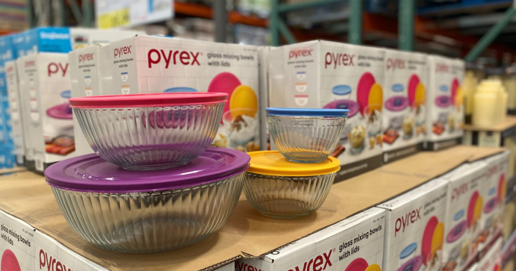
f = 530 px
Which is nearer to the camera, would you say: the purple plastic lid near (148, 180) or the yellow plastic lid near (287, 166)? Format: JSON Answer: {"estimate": "purple plastic lid"}
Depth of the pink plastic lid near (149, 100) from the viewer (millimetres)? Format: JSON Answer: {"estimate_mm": 752}
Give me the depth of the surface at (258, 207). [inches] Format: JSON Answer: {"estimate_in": 38.3}
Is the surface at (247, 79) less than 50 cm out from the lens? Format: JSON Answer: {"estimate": false}
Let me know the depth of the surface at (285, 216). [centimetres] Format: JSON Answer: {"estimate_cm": 95.8}
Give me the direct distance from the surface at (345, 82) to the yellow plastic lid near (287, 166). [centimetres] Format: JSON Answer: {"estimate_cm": 37.8}
